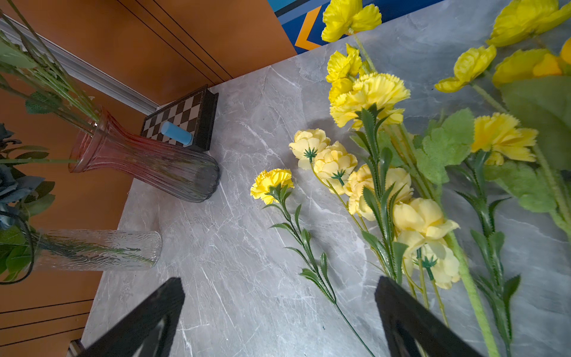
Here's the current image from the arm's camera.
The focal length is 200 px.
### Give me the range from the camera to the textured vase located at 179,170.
0.368 meters

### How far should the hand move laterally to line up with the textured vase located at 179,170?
0.186 meters to the left

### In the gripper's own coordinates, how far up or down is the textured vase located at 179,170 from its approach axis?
0.070 meters down

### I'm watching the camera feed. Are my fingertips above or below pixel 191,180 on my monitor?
below

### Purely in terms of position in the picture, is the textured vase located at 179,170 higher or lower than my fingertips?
higher

